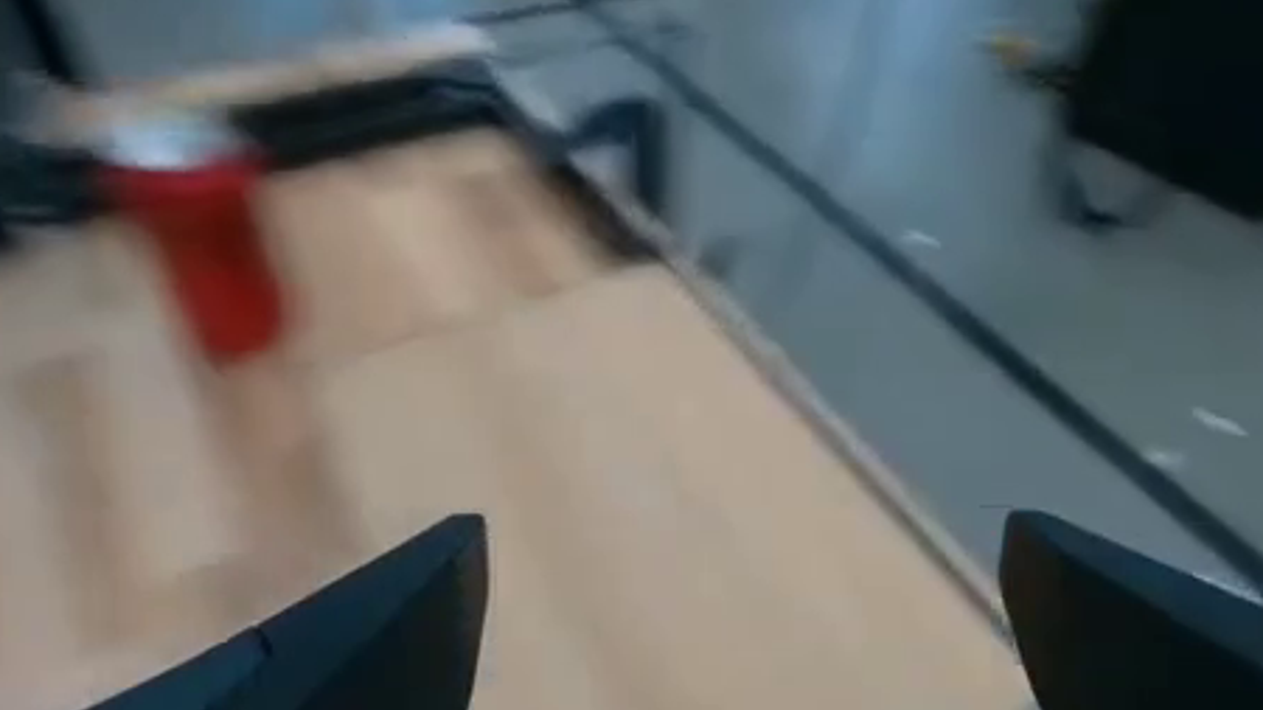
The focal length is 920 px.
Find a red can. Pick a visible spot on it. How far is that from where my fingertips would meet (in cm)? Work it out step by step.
Where the fingertips would meet: at (759, 543), depth ~ 10.9 cm
Red can: at (181, 175), depth ~ 42.3 cm
Ahead = object depth - fingertip depth = 42.3 - 10.9 = 31.4 cm
Right of the fingertips ~ -23.8 cm
Down from the fingertips ~ -11.7 cm
Total distance = sqrt(ahead**2 + right**2 + down**2) = sqrt(31.4**2 + (-23.8)**2 + (-11.7)**2) = 41.1 cm
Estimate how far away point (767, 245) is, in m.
2.03
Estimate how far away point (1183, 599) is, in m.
0.08
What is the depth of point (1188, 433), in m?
1.66
